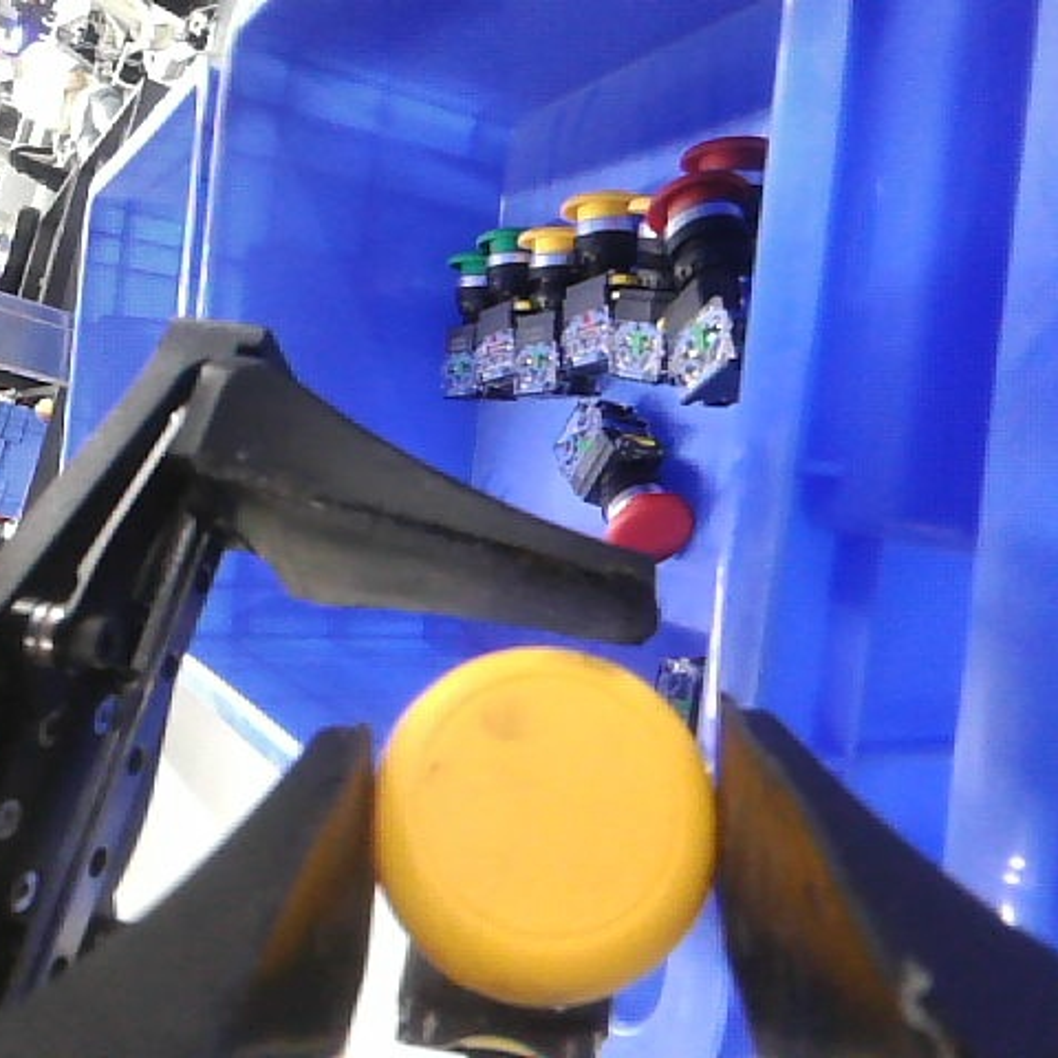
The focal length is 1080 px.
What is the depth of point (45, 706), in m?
0.150
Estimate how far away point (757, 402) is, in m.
0.189
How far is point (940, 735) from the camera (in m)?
0.213
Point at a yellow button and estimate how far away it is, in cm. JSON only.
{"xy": [547, 823], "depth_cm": 11.2}
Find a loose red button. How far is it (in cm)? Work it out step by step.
Location: (640, 514)
Opposite edges: (612, 506), (690, 537)
Span in the image = sqrt((690 - 612)**2 + (537 - 506)**2) = 84 px
Actual span ~ 3.4 cm
Distance from the camera = focal length * actual span / span in the image = 1080 * 3.4 / 84 = 43.7 cm
